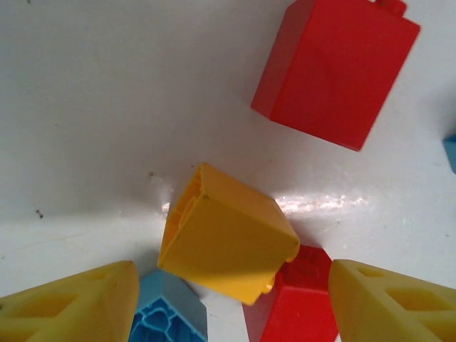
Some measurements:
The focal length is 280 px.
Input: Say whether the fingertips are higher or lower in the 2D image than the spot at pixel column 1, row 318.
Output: Higher
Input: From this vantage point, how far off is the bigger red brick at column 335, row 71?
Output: 7.8 cm
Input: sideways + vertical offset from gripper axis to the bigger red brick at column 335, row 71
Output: 2.8 cm to the right, 6.3 cm up
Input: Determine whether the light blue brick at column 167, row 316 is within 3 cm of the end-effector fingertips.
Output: Nope
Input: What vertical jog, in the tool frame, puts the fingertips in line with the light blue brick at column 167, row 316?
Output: 4.1 cm down
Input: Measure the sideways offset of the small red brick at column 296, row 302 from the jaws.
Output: 2.4 cm to the right
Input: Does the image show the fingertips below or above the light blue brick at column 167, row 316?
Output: Above
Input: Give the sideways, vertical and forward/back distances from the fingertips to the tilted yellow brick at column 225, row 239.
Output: 0.3 cm to the left, 1.2 cm up, 0.3 cm forward
